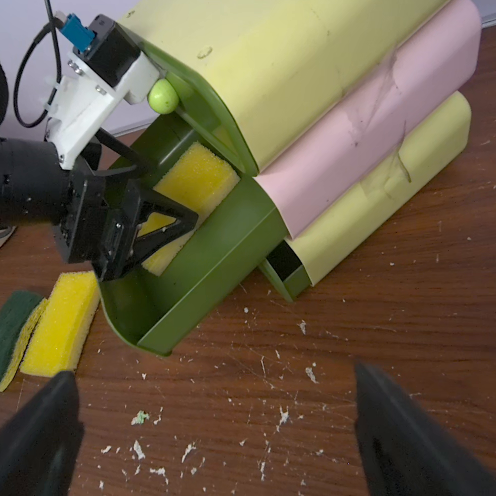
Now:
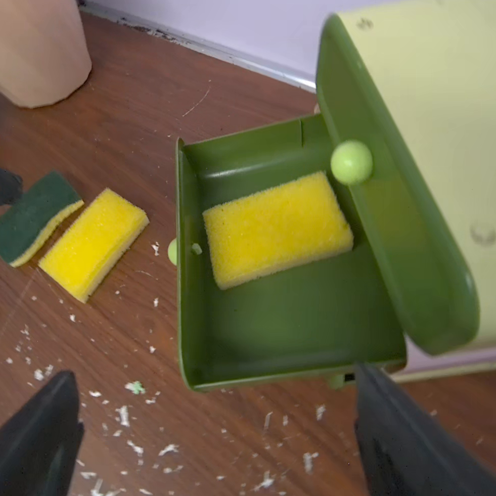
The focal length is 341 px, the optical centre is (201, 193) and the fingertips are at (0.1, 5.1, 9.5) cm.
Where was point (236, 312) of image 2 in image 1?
[175, 284]
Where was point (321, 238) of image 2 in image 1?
[214, 185]
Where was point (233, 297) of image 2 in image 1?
[168, 274]
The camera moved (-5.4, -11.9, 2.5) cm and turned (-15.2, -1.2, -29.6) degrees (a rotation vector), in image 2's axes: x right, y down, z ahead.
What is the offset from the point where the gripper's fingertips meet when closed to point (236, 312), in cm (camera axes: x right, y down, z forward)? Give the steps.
Match in image 1: (175, 284)
Lens distortion: small
Without the rotation = (175, 284) rotated by (15.2, 1.2, 29.6) degrees = (165, 173)
Parallax in y = 173 − 312 = -139 px
Pixels from centre = 173 − 193 = -20 px
Depth = (focal length × move down − pixels from centre × move ahead) ÷ parallax = (341 × (-11.9) − (-20) × 2.5) ÷ (-139) = (-4057.9 − (-50)) ÷ (-139) = -4007.9 ÷ (-139) = 28.8 cm
Right of the camera ≈ 2.9 cm
Down from the camera ≈ 9.4 cm
Offset = (right, down, depth) − fingertips = (2.9, 9.4, 28.8) − (0.1, 5.1, 9.5) = (2.8, 4.3, 19.3) cm
Between the fingers? no
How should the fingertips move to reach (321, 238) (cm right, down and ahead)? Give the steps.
Match in image 1: (214, 185)
Lens distortion: small
Without the rotation = (214, 185) rotated by (15.2, 1.2, 29.6) degrees = (247, 106)
Parallax in y = 106 − 238 = -132 px
Pixels from centre = 106 − 193 = -87 px
Depth = (focal length × move down − pixels from centre × move ahead) ÷ parallax = (341 × (-11.9) − (-87) × 2.5) ÷ (-132) = (-4057.9 − (-217.5)) ÷ (-132) = -3840.4 ÷ (-132) = 29.1 cm
Right of the camera ≈ 10.2 cm
Down from the camera ≈ 3.6 cm
Offset = (right, down, depth) − fingertips = (10.2, 3.6, 29.1) − (0.1, 5.1, 9.5) = (10.1, -1.5, 19.6) cm
Between the fingers? no
